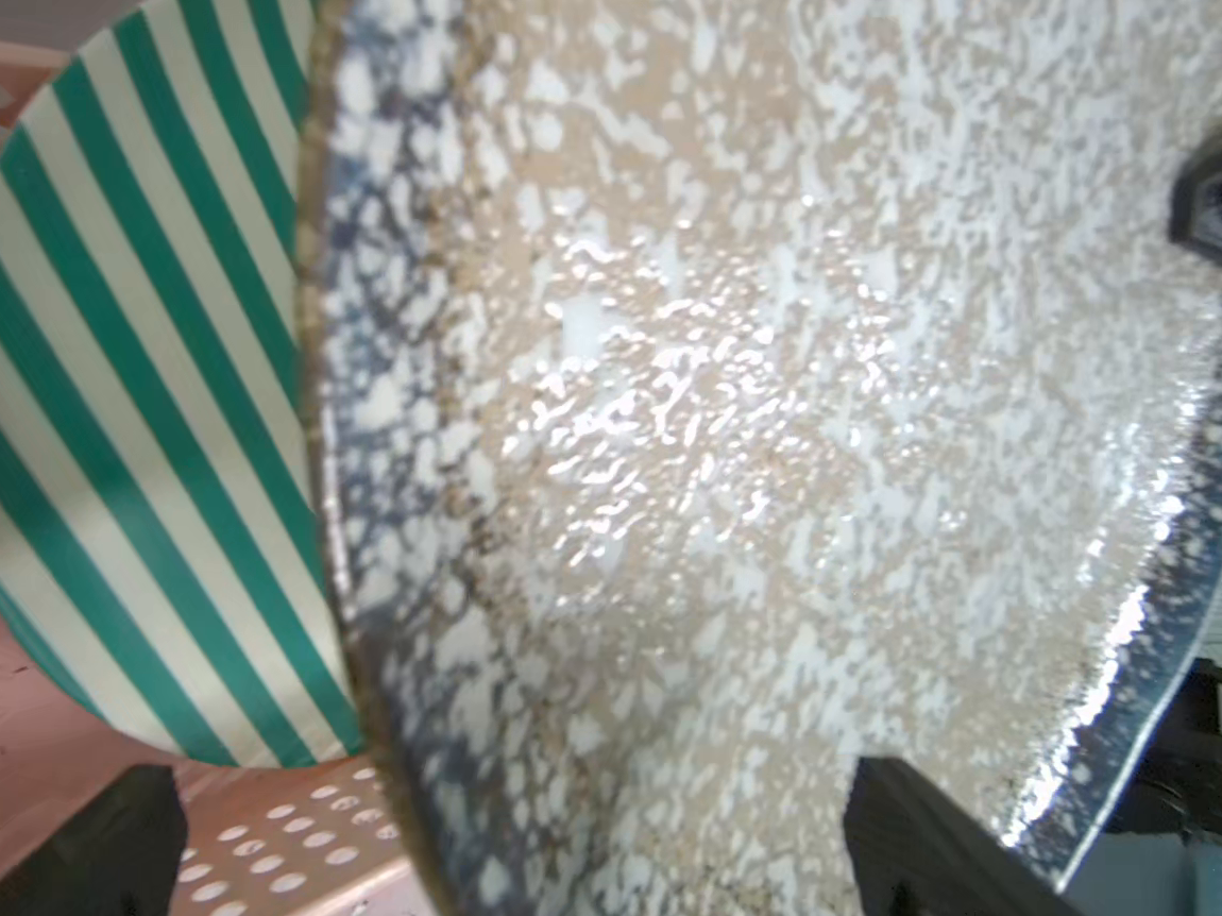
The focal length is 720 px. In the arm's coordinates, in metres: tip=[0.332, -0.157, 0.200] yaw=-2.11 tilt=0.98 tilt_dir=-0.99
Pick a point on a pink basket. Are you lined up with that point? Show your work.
Pink basket: pixel (255, 881)
Spot straight below the gripper: (515, 803)
Offset right in the image ≈ 0.000 m
Offset up in the image ≈ -0.028 m
Image right, in the arm's axes = (cos(yaw), sin(yaw)) = (cos(-2.11), sin(-2.11)) = (-0.513, -0.858)
Image up, in the arm's axes = (-sin(yaw), cos(yaw)) = (0.858, -0.513)
Move = offset right · image right + offset up · image up = 0.000 · (-0.513, -0.858) + (-0.028) · (0.858, -0.513) = (-0.024, 0.014) m
New position = tip + move = (0.332, -0.157) + (-0.024, 0.014) = (0.308, -0.143) m
Length of the move = √((-0.024)² + 0.014²) = 0.028 m
Lined up (within 0.02 m)? 0.028 ≥ 0.02, so no
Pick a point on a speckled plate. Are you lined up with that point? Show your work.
Speckled plate: pixel (786, 394)
Spot straight below the gripper: (515, 803)
Offset right in the image ≈ 0.036 m
Offset up in the image ≈ 0.054 m
Image right, in the arm's axes = (cos(yaw), sin(yaw)) = (cos(-2.11), sin(-2.11)) = (-0.513, -0.858)
Image up, in the arm's axes = (-sin(yaw), cos(yaw)) = (0.858, -0.513)
Move = offset right · image right + offset up · image up = 0.036 · (-0.513, -0.858) + 0.054 · (0.858, -0.513) = (0.028, -0.059) m
New position = tip + move = (0.332, -0.157) + (0.028, -0.059) = (0.360, -0.216) m
Length of the move = √(0.028² + (-0.059)²) = 0.065 m
Lined up (within 0.02 m)? 0.065 ≥ 0.02, so no
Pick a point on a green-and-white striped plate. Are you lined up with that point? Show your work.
Green-and-white striped plate: pixel (120, 429)
Spot straight below the gripper: (515, 803)
Offset right in the image ≈ -0.049 m
Offset up in the image ≈ 0.079 m
Image right, in the arm's axes = (cos(yaw), sin(yaw)) = (cos(-2.11), sin(-2.11)) = (-0.513, -0.858)
Image up, in the arm's axes = (-sin(yaw), cos(yaw)) = (0.858, -0.513)
Move = offset right · image right + offset up · image up = -0.049 · (-0.513, -0.858) + 0.079 · (0.858, -0.513) = (0.093, 0.002) m
New position = tip + move = (0.332, -0.157) + (0.093, 0.002) = (0.425, -0.155) m
Length of the move = √(0.093² + 0.002²) = 0.093 m
Lined up (within 0.02 m)? 0.093 ≥ 0.02, so no
